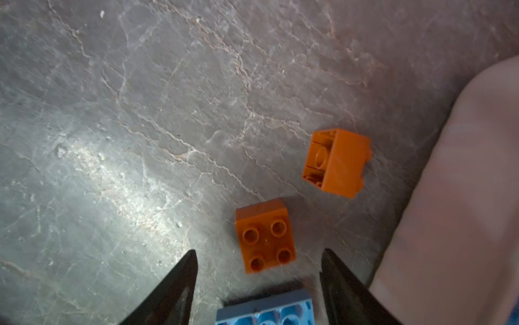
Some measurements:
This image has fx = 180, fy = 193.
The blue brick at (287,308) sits 2.3 inches from the gripper's fingertips.
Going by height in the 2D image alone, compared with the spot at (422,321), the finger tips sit higher.
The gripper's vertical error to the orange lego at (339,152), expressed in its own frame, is 1.8 inches up.
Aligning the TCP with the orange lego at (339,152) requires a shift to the right.
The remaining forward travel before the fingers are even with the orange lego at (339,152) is 0.9 inches.
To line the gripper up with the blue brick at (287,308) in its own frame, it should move 0.9 inches right and 2.1 inches down.
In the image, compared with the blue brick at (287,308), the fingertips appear higher.
